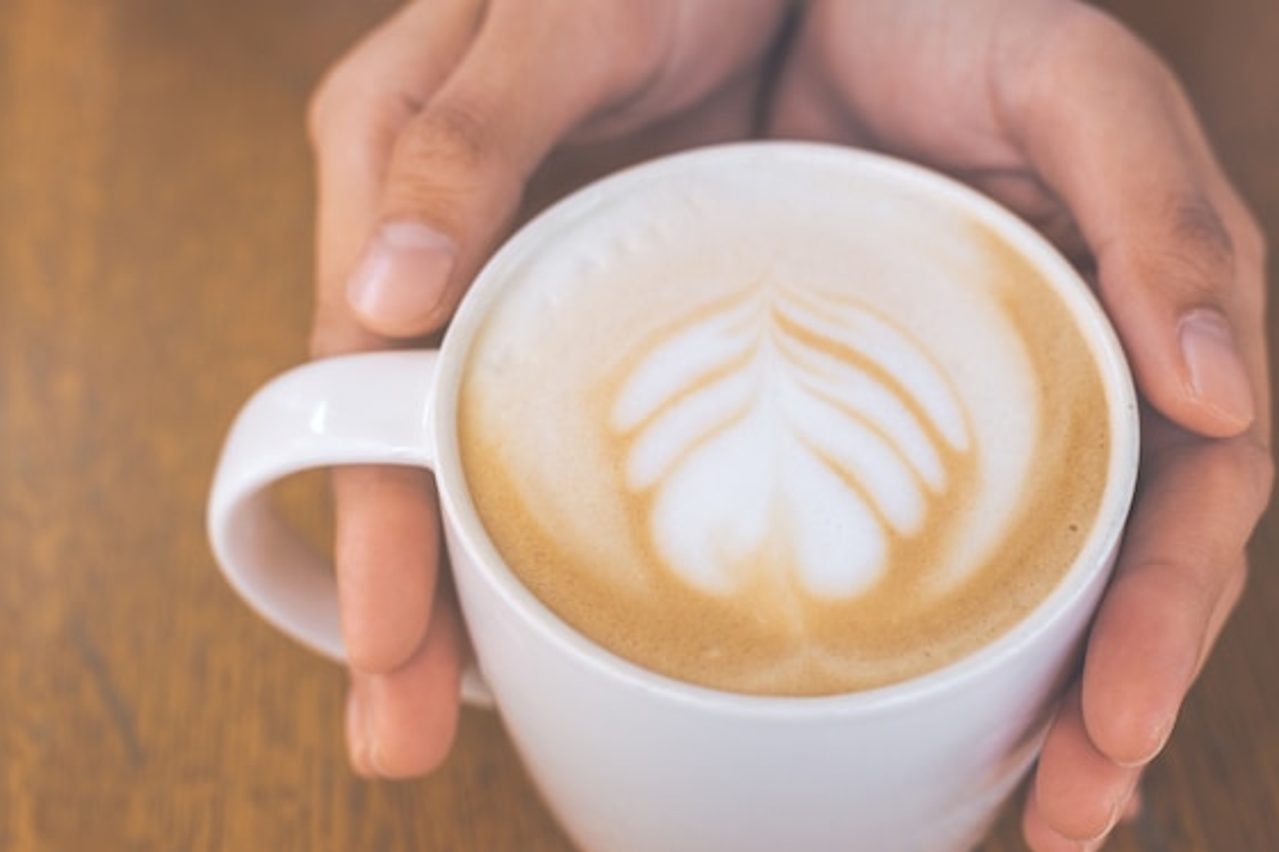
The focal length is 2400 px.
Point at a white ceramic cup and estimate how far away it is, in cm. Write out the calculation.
Pixel: (648, 732)
Endpoints: (231, 445), (1011, 787)
Apparent span = √((1011 - 231)² + (787 - 445)²) = 852 px
True span ≈ 10.4 cm
Distance from the camera = focal length · true span / apparent span = 2400 · 10.4 / 852 = 29.3 cm
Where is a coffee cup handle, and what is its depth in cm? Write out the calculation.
Pixel: (313, 443)
Endpoints: (267, 620), (354, 356)
Apparent span = √((354 - 267)² + (620 - 356)²) = 278 px
True span ≈ 3.5 cm
Distance from the camera = focal length · true span / apparent span = 2400 · 3.5 / 278 = 30.2 cm
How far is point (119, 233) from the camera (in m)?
0.40
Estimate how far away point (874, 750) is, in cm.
27.6
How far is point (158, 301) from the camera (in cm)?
39.3
